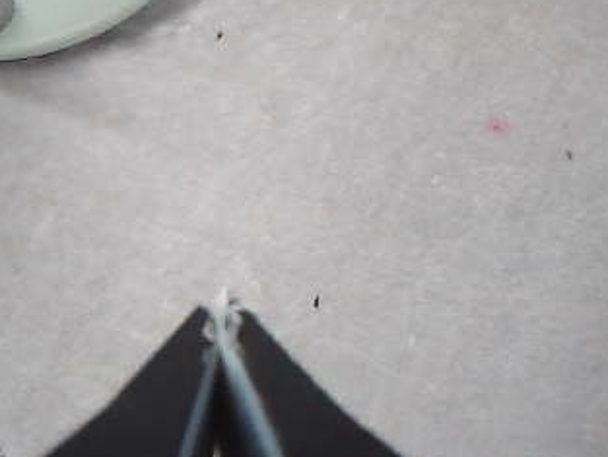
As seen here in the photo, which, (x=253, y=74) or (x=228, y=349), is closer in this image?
(x=228, y=349)

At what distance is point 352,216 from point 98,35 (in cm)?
17.9

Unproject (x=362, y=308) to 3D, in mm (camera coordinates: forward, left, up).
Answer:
(419, -27, -37)

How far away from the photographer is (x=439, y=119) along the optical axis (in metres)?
0.456

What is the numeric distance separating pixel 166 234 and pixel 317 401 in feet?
1.115

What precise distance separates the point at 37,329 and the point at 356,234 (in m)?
0.160

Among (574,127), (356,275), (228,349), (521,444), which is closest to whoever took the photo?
(228,349)

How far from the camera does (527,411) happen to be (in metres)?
0.399

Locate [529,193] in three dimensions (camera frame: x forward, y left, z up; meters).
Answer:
(0.439, -0.109, 0.018)

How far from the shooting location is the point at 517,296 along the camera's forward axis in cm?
41.9

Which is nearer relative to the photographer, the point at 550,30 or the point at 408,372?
the point at 408,372

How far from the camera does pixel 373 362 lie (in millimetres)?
409

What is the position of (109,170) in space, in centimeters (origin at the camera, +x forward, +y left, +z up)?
(44.8, 10.1, 3.0)

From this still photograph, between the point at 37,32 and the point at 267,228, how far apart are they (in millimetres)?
156

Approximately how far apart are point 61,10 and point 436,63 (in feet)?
0.651

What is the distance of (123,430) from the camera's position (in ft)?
0.300

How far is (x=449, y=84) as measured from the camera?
0.464 m

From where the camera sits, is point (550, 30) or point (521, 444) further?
point (550, 30)

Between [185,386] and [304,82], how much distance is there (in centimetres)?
37.7

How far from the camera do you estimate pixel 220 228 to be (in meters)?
0.435

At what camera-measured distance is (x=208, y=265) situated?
0.428 meters

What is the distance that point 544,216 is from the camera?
434mm

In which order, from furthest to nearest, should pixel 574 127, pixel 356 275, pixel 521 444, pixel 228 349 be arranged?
pixel 574 127 → pixel 356 275 → pixel 521 444 → pixel 228 349
